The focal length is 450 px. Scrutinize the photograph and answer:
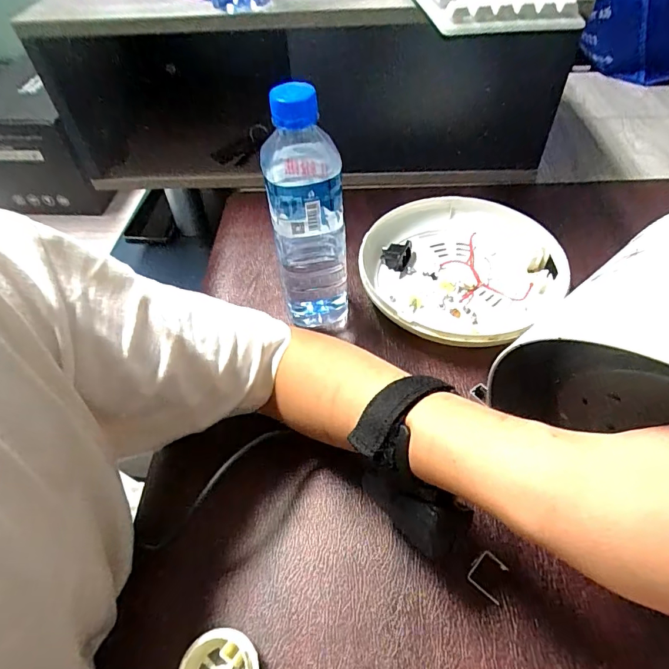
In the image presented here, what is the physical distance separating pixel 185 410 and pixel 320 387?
0.092 meters

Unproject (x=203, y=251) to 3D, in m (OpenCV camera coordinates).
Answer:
(-0.216, -0.136, 0.736)

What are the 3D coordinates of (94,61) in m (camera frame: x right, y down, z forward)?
(-0.268, -0.306, 0.500)

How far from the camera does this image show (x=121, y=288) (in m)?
0.259

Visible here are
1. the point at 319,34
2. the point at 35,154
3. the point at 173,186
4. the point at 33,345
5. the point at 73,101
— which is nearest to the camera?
the point at 33,345

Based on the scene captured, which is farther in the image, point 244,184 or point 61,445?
point 244,184

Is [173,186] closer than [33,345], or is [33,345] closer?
[33,345]

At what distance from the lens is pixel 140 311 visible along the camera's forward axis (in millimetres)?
260

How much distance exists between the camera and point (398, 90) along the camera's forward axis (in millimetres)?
565

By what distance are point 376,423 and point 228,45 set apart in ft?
1.533

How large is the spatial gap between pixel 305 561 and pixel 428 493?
10.3 centimetres

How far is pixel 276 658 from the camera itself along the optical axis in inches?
11.21

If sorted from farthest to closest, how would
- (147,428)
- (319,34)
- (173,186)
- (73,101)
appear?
(173,186) > (73,101) > (319,34) > (147,428)

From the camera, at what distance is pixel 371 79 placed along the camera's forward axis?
557 millimetres

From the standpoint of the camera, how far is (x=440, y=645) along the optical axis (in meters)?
0.285

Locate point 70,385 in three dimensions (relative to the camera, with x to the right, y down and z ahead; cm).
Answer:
(-13.8, 2.7, 23.4)

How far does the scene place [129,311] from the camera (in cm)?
25.7

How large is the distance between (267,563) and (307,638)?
0.179 feet

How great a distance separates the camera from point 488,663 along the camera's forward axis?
278 mm

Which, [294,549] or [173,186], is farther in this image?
[173,186]

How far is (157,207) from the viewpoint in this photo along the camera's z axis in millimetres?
669

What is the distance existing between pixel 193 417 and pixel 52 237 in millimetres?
140

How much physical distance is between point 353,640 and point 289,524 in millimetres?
86
